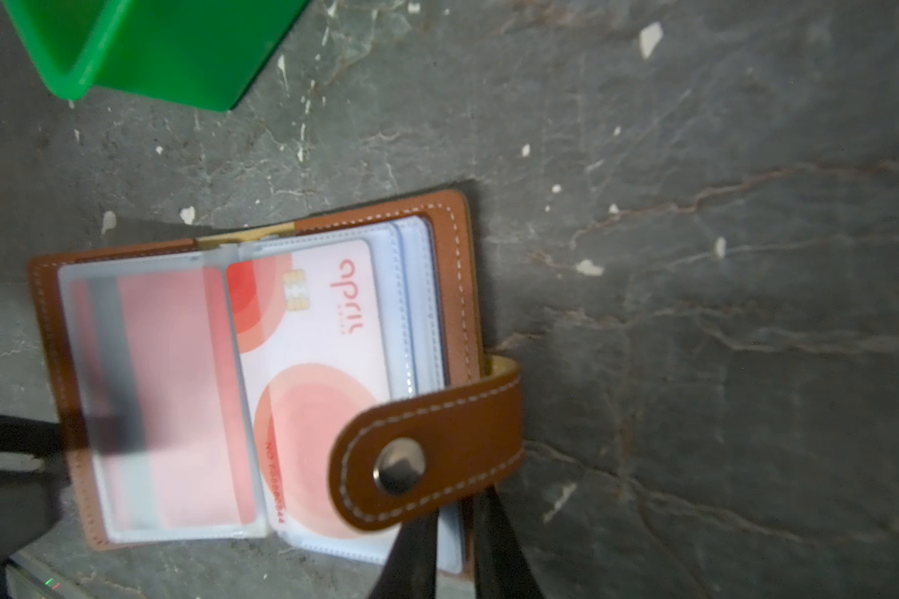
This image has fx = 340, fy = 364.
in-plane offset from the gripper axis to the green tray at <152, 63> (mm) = 76 to the left, then 100 up
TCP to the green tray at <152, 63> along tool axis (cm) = 4
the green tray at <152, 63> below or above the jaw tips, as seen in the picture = above
